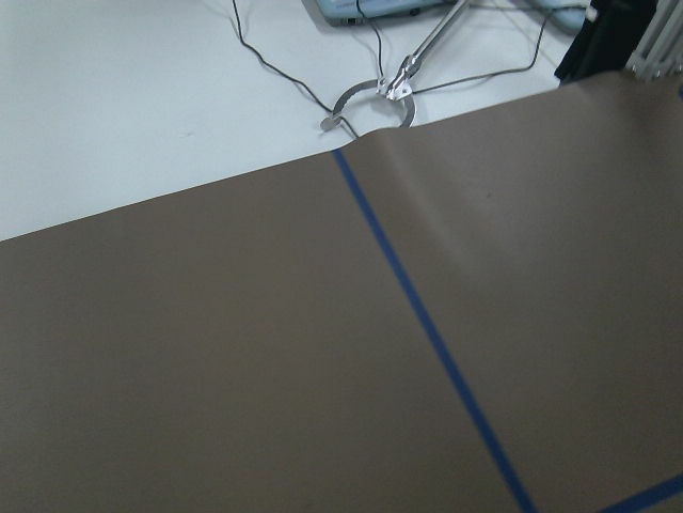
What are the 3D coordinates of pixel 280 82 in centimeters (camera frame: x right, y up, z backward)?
(-9.4, 26.8, -75.5)

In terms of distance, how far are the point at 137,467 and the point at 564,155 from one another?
0.49 metres

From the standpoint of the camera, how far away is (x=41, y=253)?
474 millimetres

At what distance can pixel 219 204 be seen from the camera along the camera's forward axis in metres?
0.50

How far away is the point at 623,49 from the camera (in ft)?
1.89

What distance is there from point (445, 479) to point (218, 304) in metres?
0.23

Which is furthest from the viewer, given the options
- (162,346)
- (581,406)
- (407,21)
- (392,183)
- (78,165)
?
(407,21)

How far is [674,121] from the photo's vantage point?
0.54 metres

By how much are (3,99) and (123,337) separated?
54.9 centimetres

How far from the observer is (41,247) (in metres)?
0.48

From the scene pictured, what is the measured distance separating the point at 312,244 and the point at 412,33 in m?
0.51

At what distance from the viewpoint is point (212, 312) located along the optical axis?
0.44m

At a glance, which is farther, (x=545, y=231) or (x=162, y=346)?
(x=545, y=231)

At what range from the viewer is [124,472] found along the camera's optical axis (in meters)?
0.37

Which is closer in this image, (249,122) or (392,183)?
(392,183)

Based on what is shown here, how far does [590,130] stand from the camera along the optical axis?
0.54 metres

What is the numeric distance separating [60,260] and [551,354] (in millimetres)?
450

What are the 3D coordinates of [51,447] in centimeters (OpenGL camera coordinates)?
(-22.3, -14.5, -38.0)

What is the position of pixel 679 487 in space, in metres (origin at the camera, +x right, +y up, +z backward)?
(0.241, -0.163, -0.351)

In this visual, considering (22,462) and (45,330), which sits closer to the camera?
(22,462)

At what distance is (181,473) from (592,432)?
309 mm

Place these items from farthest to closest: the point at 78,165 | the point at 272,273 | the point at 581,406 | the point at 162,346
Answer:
the point at 78,165
the point at 272,273
the point at 162,346
the point at 581,406

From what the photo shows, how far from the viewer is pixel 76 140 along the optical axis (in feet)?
2.30
